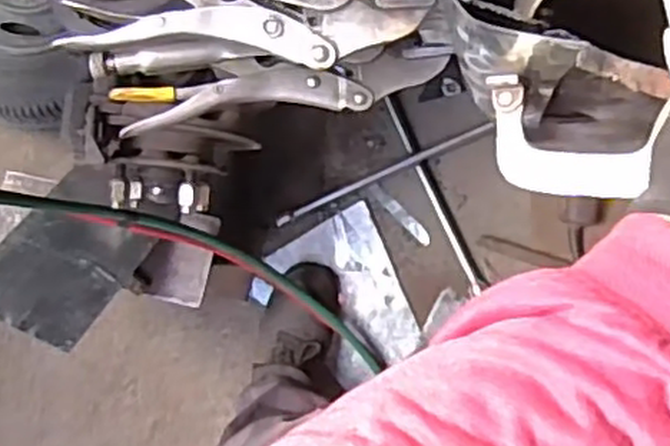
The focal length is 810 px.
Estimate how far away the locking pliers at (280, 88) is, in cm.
48.6
